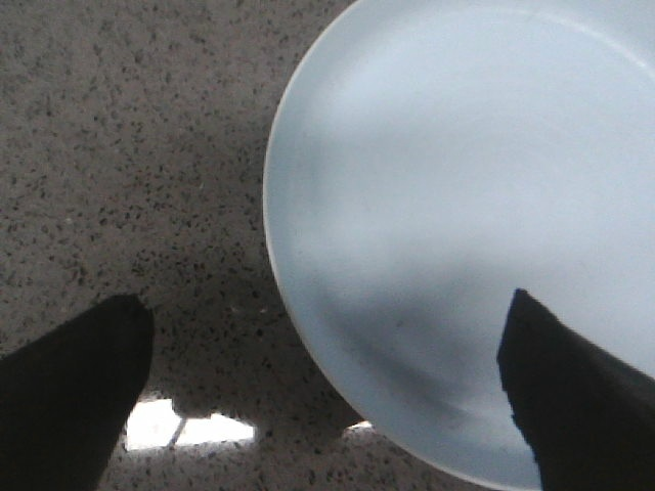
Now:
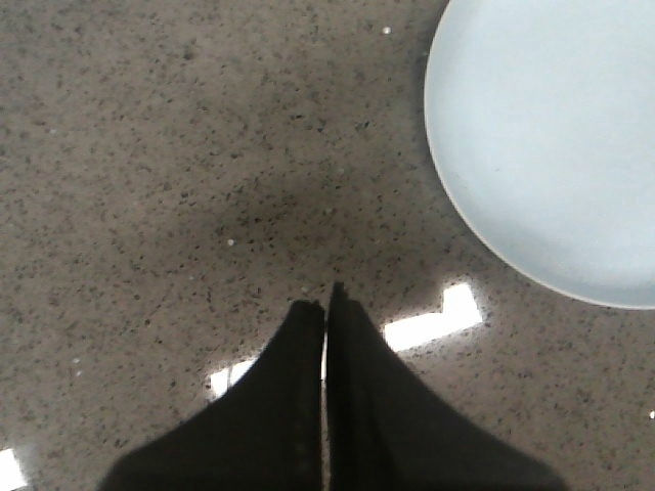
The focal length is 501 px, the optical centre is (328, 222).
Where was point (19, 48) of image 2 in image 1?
out of view
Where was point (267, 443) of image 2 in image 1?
on the gripper
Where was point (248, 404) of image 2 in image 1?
on the gripper
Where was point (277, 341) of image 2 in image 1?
on the gripper
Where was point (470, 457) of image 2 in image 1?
on the gripper
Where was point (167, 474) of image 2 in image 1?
on the gripper
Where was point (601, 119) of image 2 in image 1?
out of view
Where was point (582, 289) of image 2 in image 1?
out of view
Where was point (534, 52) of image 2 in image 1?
out of view
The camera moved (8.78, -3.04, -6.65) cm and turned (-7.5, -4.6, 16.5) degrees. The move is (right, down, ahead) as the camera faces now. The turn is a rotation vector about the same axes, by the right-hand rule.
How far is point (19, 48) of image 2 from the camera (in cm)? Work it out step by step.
Same point in image 1: out of view, so can't triangulate
Depth by eye ≈ 25.3 cm
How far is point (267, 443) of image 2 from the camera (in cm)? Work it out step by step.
Same point in image 1: it moves with the camera, so can't triangulate
Depth by eye ≈ 6.3 cm
